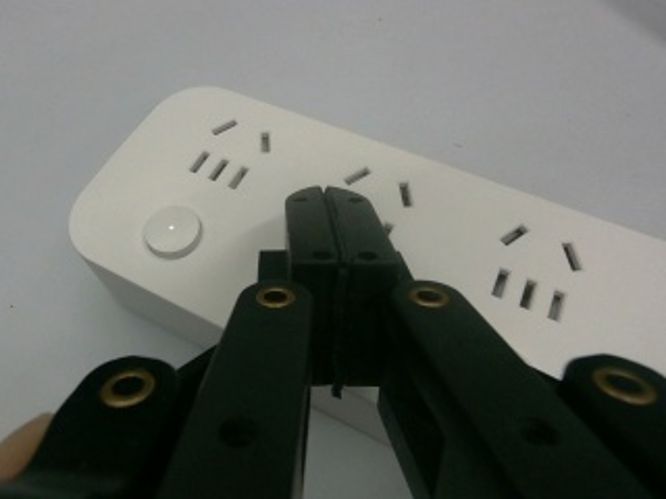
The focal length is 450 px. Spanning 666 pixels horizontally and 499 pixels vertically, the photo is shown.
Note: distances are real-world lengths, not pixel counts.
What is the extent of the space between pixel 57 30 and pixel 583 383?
0.251m

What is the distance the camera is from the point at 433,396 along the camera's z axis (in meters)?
0.064

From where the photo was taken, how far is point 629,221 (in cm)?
15.9

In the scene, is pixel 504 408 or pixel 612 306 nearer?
pixel 504 408

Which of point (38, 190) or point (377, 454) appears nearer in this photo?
point (377, 454)

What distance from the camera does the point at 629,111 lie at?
0.184m

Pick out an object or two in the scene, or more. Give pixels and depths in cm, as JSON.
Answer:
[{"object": "round button", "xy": [171, 229], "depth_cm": 11.5}]

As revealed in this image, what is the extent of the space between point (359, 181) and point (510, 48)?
12.2 cm

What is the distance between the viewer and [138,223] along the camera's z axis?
0.118m

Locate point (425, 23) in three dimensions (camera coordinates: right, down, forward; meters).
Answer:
(0.041, -0.102, 0.209)

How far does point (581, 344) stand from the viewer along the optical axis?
0.106 meters

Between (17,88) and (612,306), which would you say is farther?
(17,88)

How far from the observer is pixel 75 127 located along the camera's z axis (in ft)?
0.571

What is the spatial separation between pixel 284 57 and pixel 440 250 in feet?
0.413

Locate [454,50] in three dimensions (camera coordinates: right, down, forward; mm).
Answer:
(52, -86, 200)

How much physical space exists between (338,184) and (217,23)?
0.132 meters

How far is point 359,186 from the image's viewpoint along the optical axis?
12.6 centimetres

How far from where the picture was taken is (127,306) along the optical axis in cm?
13.2
